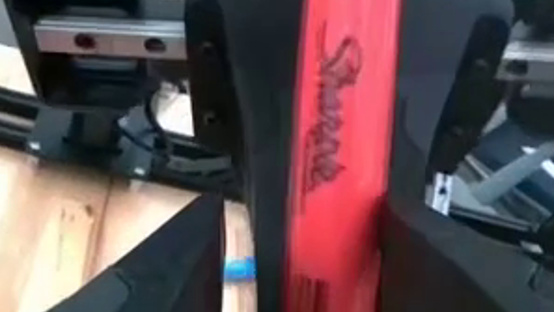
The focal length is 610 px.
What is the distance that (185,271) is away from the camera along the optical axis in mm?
74

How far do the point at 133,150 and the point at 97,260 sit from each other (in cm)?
13.7

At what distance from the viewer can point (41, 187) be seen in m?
0.585

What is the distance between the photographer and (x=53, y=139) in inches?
23.86

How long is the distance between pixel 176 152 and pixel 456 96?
0.539 metres

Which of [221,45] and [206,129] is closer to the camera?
[221,45]

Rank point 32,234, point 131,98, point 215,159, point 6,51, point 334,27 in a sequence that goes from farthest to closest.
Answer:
point 6,51 > point 215,159 > point 32,234 > point 131,98 > point 334,27

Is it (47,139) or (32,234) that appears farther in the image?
(47,139)

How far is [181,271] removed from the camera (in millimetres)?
74

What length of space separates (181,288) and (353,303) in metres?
0.048

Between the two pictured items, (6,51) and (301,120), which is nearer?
(301,120)

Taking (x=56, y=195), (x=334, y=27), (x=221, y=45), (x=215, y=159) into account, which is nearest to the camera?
(x=334, y=27)

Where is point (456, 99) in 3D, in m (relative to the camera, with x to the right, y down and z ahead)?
(0.047, -0.015, 0.160)

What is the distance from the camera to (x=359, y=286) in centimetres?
10.9

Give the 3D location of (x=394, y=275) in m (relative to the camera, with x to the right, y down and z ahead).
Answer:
(0.019, 0.019, 0.099)

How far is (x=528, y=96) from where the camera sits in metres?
0.194

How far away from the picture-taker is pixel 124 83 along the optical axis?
0.195 meters

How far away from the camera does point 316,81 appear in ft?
0.349

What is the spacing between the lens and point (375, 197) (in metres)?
0.108

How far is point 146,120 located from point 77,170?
9.9 centimetres

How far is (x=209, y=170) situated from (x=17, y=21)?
0.494 meters

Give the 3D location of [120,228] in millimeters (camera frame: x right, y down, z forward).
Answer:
(-152, 70, 584)

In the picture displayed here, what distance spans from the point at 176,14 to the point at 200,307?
0.377 feet
